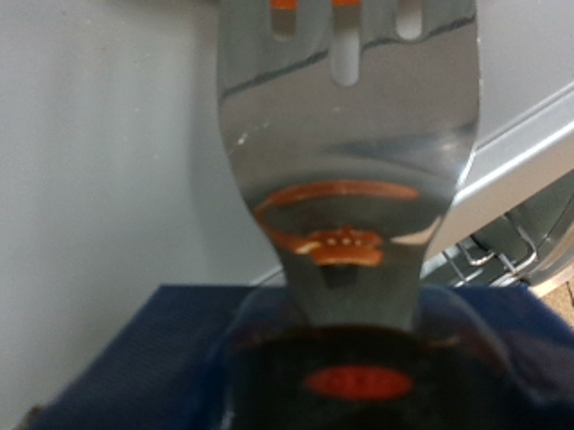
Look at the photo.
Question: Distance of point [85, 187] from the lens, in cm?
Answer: I'd estimate 14.5 cm.

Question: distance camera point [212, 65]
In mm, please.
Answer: It's about 153 mm away.

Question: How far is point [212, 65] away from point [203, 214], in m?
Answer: Around 0.043 m.

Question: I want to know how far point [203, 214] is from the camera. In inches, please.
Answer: Depth: 5.6 in.

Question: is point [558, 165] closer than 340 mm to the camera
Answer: Yes.

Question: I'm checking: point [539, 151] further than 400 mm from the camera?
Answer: No.

